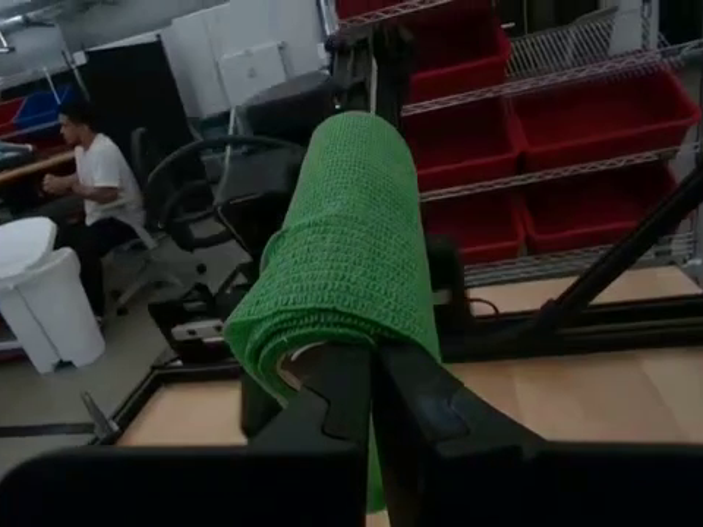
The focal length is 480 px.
Seen from the camera, the point at (x=223, y=265) lies at a depth of 3.29 m.
In terms of distance to the camera, between the point at (x=347, y=287) and the point at (x=128, y=180) the larger belongs to the point at (x=128, y=180).
With the point at (x=558, y=174) set to zero depth, the point at (x=2, y=25) sits at 3.06 m.
From the lens, the point at (x=580, y=100) is about 1.84 m away.
Along the camera's viewing axis, the point at (x=394, y=205) is 0.13 m out.
A straight line from the point at (x=394, y=205) to the point at (x=580, y=100) would be 2.00 m long.
Measured point to point, the point at (x=347, y=287) and the point at (x=223, y=265) are 3.32 m apart.
